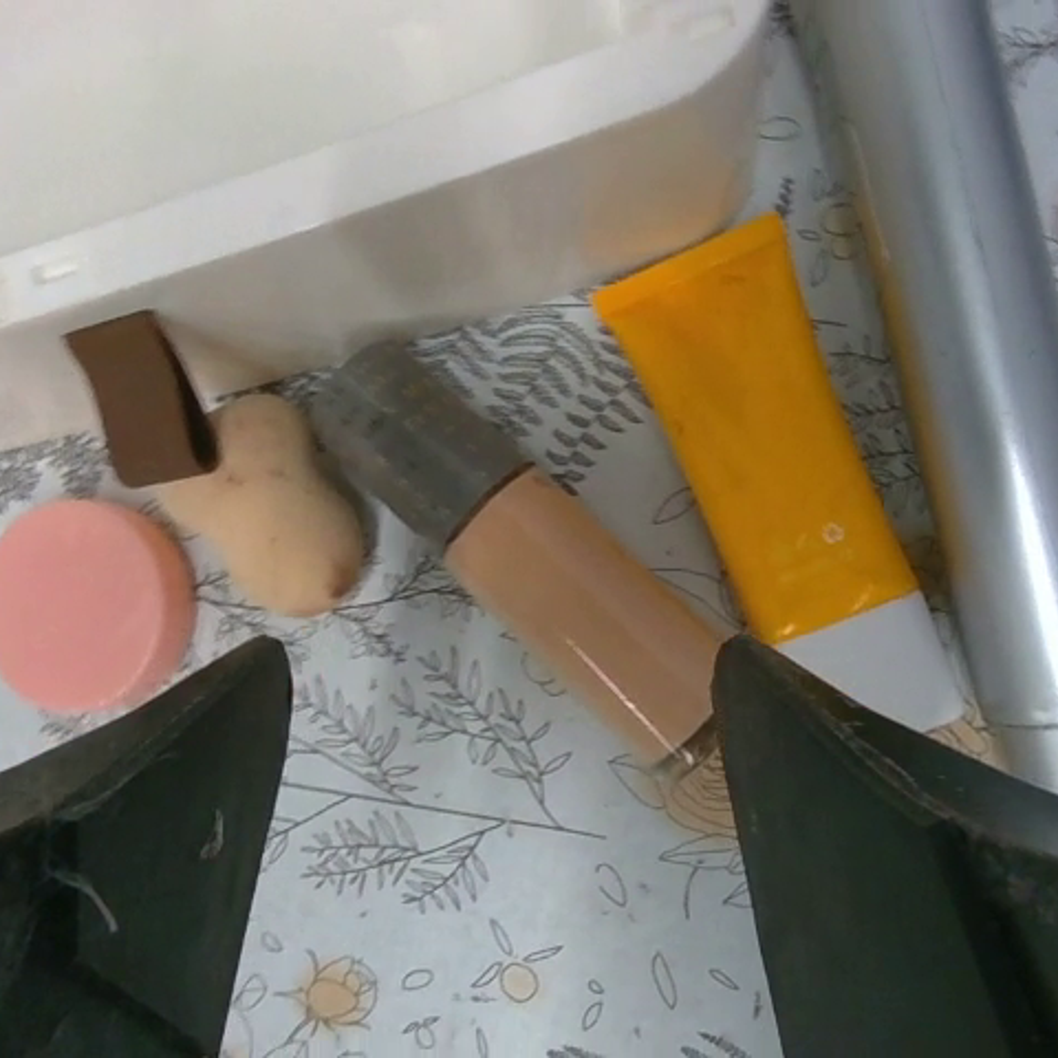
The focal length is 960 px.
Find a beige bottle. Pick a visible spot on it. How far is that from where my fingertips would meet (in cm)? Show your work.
Where the fingertips would meet: at (499, 657), depth ≈ 14.9 cm
Beige bottle: at (538, 560), depth ≈ 20.3 cm
Ahead = object depth − fingertip depth = 20.3 − 14.9 = 5.4 cm
Right of the fingertips ≈ 0.8 cm
Down from the fingertips ≈ -1.4 cm
Straight-line distance = √(ahead² + right² + down²) = √(5.4² + 0.8² + (-1.4)²) = 5.6 cm
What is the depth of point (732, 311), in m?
0.213
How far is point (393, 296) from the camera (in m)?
0.209
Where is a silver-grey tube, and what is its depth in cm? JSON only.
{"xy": [933, 142], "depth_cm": 18.5}
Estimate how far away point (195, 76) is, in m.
0.257
